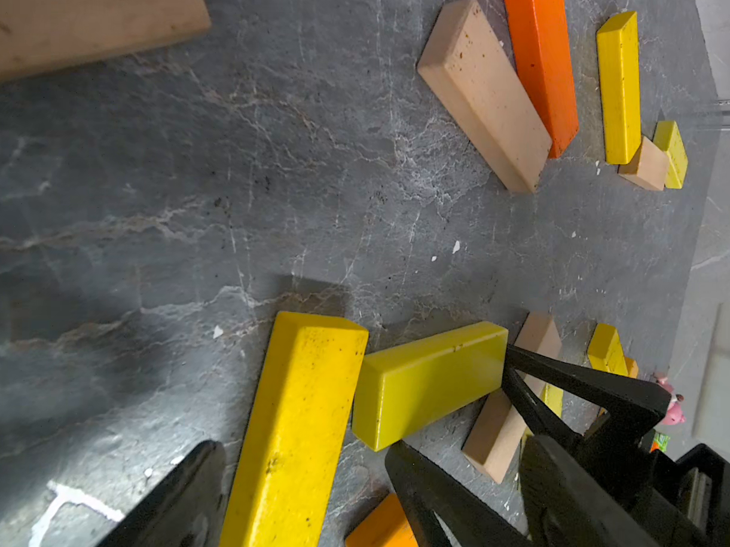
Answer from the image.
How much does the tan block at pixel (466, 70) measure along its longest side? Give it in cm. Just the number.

8.8

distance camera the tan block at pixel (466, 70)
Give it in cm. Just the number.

14.7

